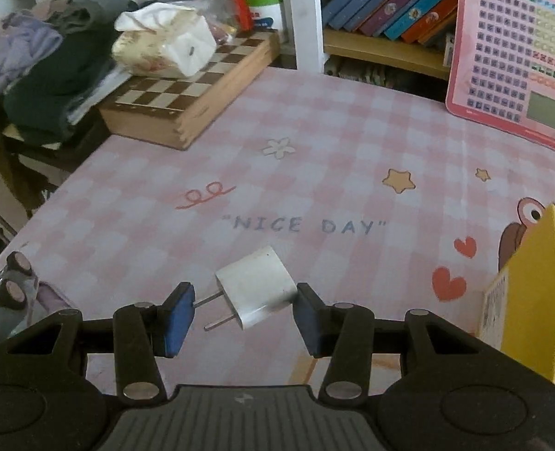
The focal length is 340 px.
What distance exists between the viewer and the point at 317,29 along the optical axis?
44.4 cm

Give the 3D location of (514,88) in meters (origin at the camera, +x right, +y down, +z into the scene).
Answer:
(0.330, -0.178, 0.360)

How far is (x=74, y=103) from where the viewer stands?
1.371 ft

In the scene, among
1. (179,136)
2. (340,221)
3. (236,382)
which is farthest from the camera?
(179,136)

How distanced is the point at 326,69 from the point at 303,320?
494mm

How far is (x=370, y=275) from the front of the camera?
0.943 feet

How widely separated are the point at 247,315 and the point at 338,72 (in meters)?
0.489

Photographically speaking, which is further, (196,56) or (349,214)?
(196,56)

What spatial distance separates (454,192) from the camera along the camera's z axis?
33.6 centimetres

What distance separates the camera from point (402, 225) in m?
0.316

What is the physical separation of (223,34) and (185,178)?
0.267 meters

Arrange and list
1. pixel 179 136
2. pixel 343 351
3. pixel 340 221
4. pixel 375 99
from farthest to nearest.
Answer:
pixel 375 99 > pixel 179 136 > pixel 340 221 > pixel 343 351

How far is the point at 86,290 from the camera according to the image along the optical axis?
11.57 inches

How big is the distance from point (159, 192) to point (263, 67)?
285 mm

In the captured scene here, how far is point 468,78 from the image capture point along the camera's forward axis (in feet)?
1.259

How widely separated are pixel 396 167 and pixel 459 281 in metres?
0.147

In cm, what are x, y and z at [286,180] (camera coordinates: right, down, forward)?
(0.9, -4.7, 36.3)

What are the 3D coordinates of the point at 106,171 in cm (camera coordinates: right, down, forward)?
(-21.7, -6.7, 39.7)

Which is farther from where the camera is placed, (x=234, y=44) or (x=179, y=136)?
(x=234, y=44)

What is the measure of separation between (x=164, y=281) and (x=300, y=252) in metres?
0.125

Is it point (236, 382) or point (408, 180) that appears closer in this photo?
point (236, 382)

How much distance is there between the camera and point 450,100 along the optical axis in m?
0.410

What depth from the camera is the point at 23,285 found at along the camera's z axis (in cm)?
11.7
